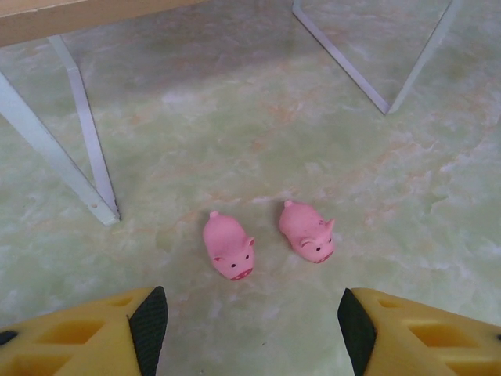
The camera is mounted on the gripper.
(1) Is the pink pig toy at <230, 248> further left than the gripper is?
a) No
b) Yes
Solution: b) Yes
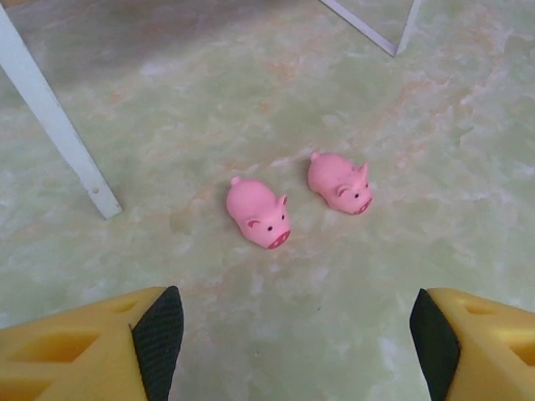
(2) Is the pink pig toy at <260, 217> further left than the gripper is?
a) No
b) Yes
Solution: b) Yes
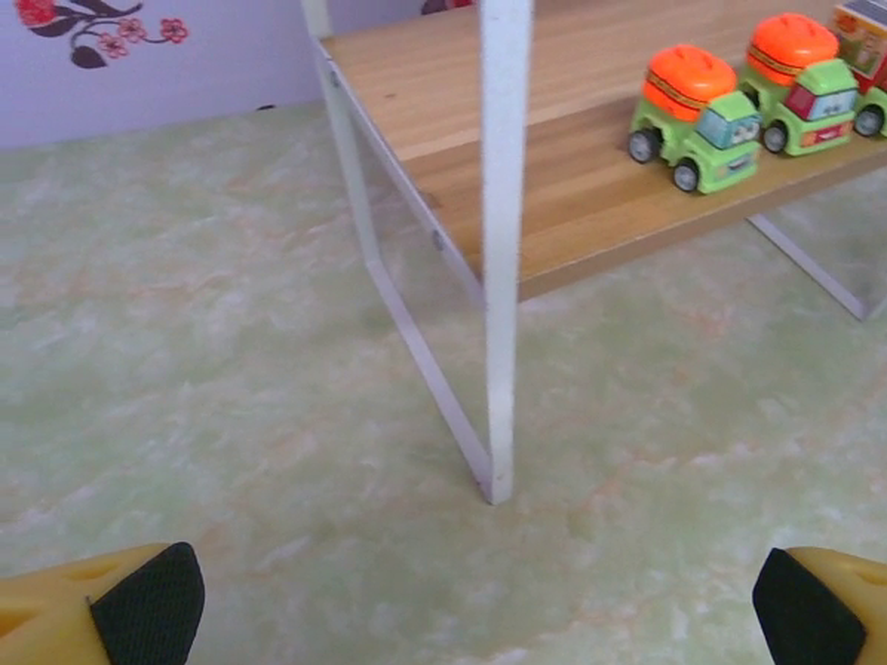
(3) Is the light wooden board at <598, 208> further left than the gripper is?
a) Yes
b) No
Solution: b) No
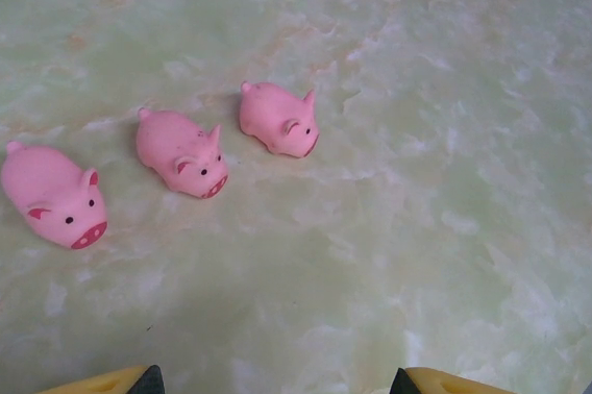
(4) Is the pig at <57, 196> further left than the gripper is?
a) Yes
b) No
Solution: a) Yes
